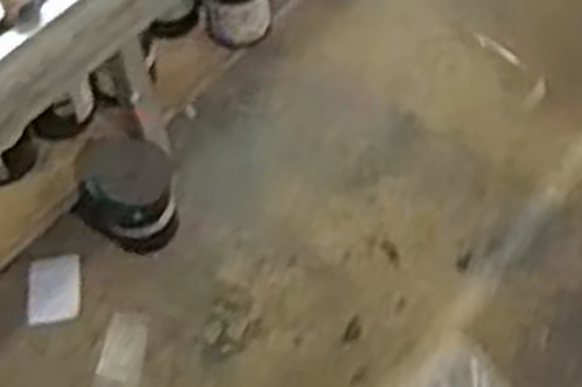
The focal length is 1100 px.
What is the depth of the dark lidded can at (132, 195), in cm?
162.0
